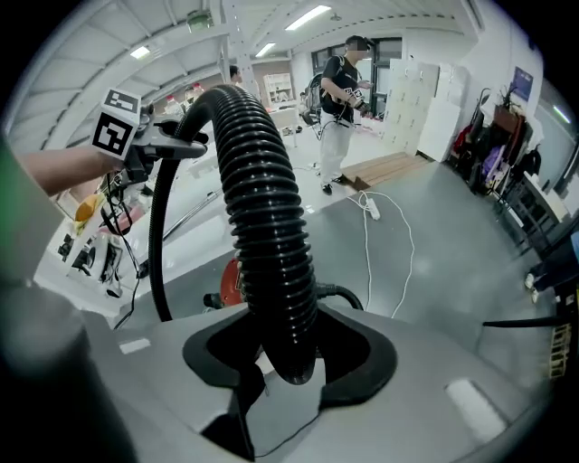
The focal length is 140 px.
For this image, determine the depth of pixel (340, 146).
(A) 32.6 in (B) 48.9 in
B

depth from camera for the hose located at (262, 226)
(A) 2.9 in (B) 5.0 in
A

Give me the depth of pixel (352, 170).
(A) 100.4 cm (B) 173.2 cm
B

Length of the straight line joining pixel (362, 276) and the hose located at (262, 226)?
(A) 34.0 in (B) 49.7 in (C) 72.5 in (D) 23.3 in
A

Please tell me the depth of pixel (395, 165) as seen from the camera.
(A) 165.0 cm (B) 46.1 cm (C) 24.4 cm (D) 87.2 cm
A

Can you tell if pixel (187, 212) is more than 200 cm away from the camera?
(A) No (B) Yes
A

